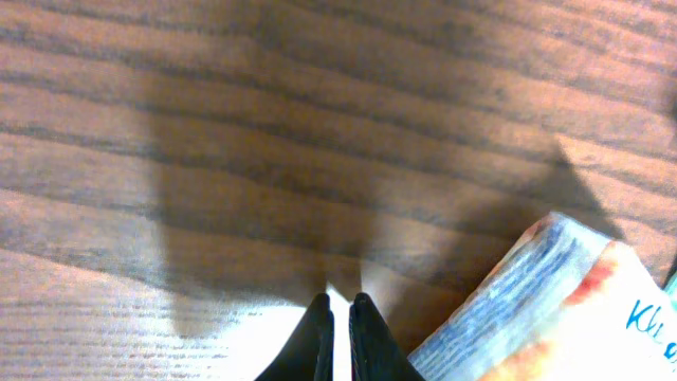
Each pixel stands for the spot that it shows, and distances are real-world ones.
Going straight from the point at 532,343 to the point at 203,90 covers 0.100m.
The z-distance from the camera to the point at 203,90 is 0.083m.
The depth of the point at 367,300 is 0.088m.
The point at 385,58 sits 0.088m from the camera.
